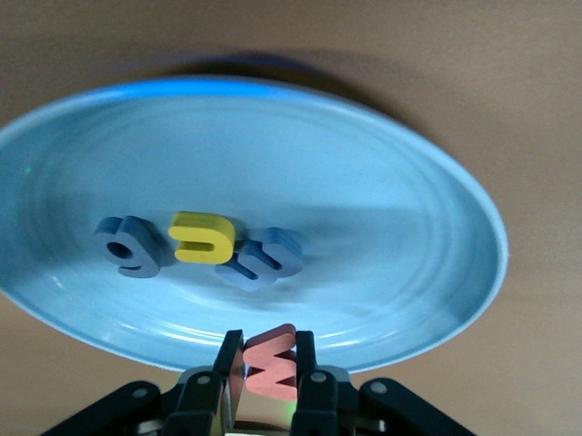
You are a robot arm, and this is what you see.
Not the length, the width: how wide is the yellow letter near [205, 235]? approx. 1.0 in
